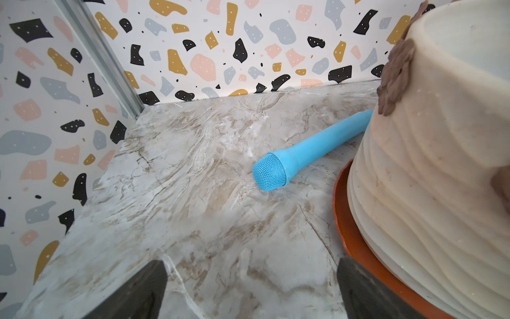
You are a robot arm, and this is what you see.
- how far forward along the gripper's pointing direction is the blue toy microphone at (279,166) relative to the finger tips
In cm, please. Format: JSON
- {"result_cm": 14.1}
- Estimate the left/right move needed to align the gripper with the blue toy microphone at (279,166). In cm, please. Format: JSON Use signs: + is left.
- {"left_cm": -3.5}
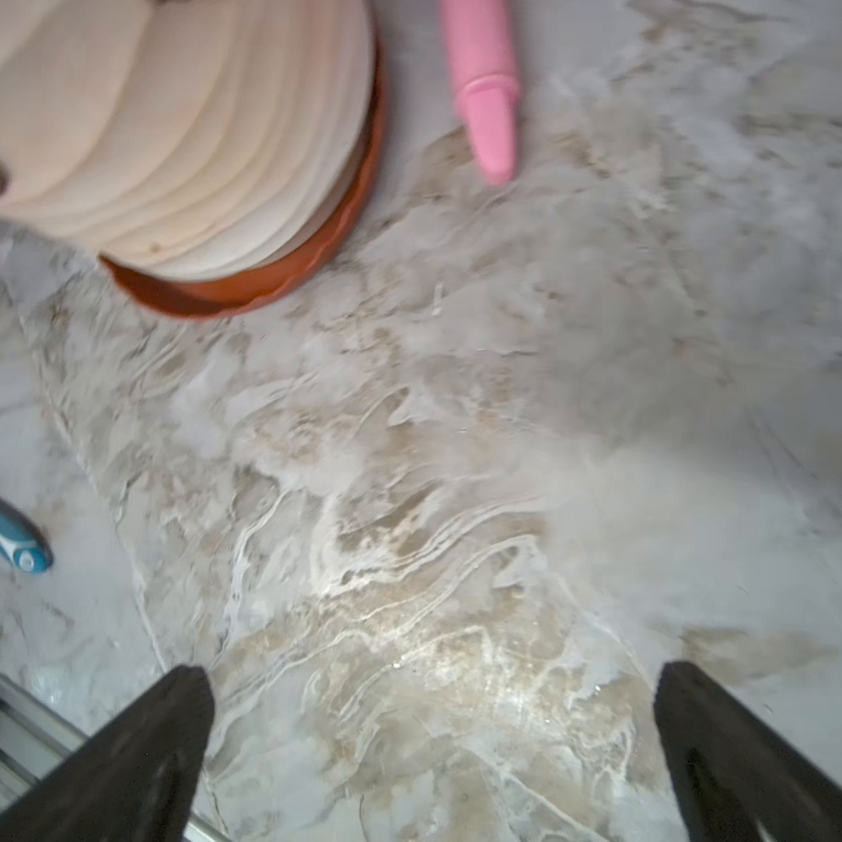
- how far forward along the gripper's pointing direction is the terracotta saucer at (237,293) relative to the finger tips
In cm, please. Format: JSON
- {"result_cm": 20.7}
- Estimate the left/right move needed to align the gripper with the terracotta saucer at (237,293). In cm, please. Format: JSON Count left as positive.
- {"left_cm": 11.6}
